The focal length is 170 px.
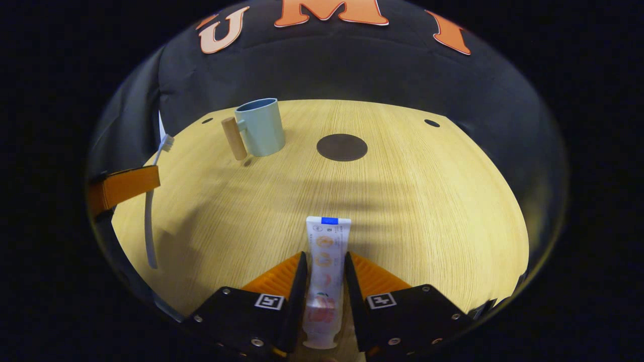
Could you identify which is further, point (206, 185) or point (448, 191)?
point (206, 185)

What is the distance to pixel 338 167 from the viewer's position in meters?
0.234

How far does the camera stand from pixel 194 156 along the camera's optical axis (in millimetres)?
286

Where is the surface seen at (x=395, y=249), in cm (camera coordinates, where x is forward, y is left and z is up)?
(14.3, -7.5, -7.4)

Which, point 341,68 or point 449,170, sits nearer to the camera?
point 449,170

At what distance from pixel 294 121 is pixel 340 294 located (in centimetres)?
38.7

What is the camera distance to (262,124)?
0.221m

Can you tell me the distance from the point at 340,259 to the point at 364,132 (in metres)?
0.278

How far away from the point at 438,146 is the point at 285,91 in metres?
0.526

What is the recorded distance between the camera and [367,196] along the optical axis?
194mm

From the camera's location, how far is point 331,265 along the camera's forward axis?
4.77 inches

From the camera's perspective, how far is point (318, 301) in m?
0.100

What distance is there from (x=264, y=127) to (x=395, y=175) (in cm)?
21.5

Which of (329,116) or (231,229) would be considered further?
(329,116)

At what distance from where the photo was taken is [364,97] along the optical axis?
46.1 cm

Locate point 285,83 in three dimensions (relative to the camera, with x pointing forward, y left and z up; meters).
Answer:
(0.451, 0.133, 0.411)

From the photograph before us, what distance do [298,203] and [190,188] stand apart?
20.6 cm

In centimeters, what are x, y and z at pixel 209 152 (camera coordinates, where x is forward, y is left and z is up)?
(29.1, 25.8, 8.8)

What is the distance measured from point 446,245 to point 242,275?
22.8 centimetres

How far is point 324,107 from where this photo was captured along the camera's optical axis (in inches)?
16.60

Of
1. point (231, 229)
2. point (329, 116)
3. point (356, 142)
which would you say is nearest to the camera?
point (231, 229)

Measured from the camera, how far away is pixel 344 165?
0.776ft

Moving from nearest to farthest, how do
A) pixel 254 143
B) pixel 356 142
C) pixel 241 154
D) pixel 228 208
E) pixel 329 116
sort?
pixel 228 208
pixel 241 154
pixel 254 143
pixel 356 142
pixel 329 116
